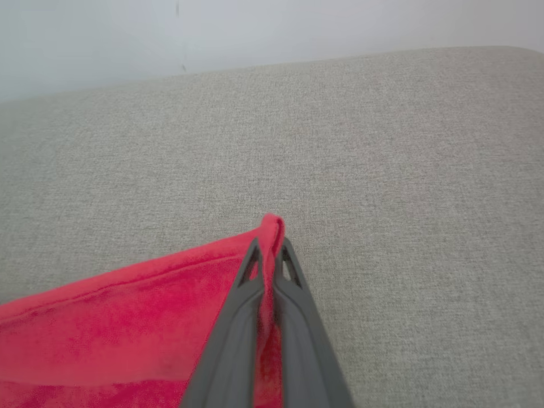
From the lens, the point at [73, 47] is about 47.9 centimeters away.
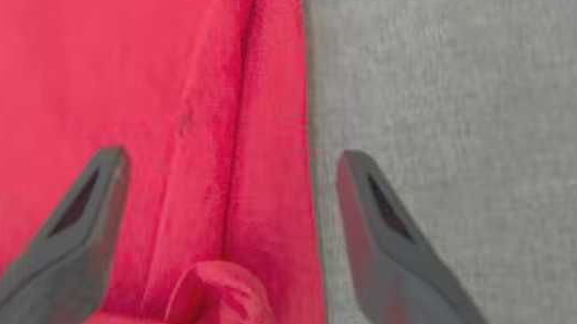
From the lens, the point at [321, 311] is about 17.4 centimeters away.
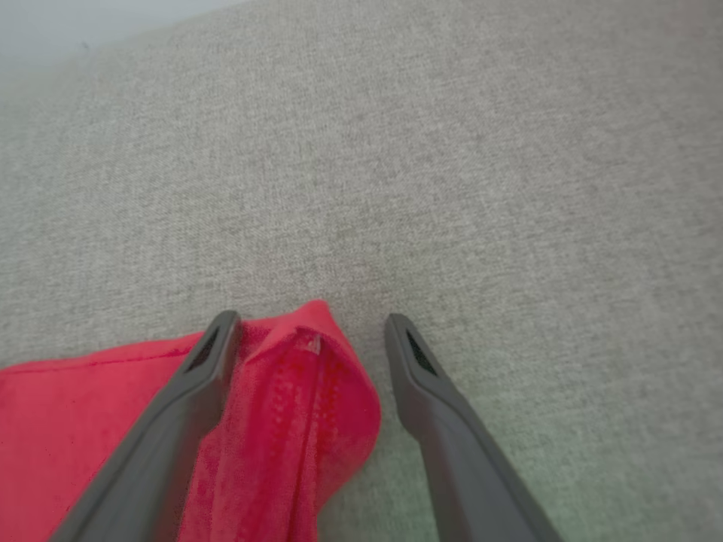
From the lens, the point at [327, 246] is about 11.3 centimeters away.
